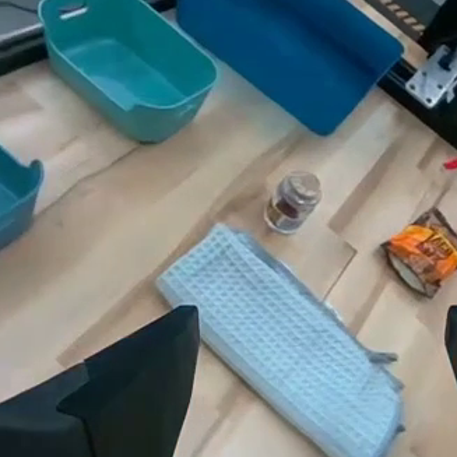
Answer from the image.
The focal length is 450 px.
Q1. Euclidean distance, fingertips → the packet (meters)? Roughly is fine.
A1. 0.42

